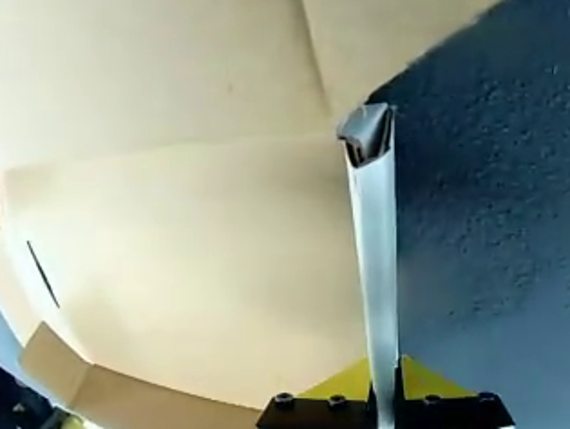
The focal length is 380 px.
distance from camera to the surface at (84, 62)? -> Approximately 108 millimetres.
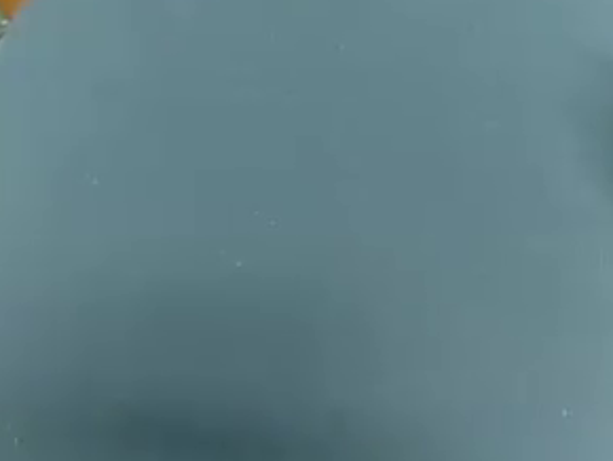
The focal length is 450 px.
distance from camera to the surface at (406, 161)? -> Approximately 252 millimetres.
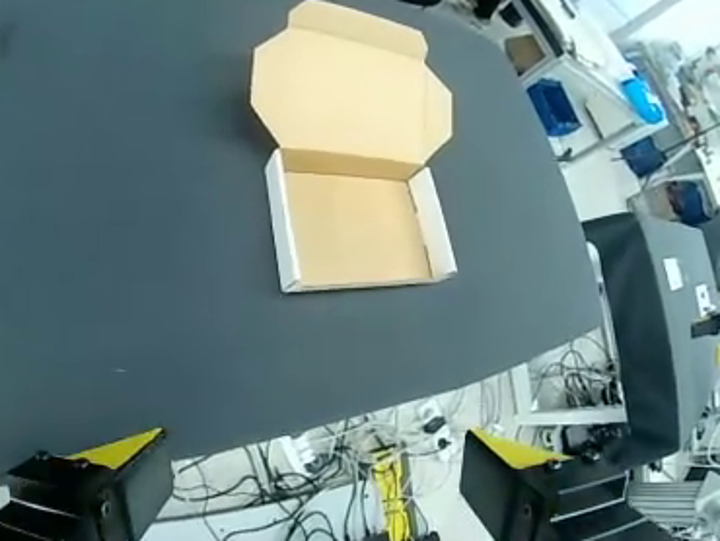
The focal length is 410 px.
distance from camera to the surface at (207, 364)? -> Approximately 343 millimetres.
